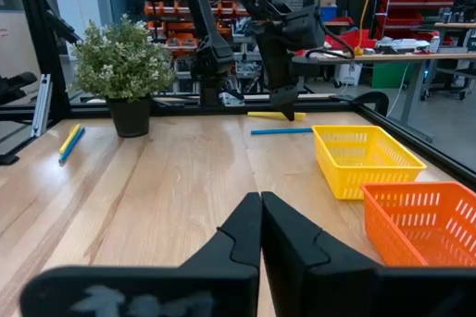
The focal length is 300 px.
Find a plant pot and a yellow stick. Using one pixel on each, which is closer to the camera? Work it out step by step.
Plant pot: pixel (131, 114), depth ~ 57.4 cm
Yellow stick: pixel (75, 128), depth ~ 63.5 cm
Depths: 57.4 < 63.5
Answer: plant pot
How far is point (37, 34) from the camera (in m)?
0.633
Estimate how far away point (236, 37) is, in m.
2.329
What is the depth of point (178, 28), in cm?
243.9
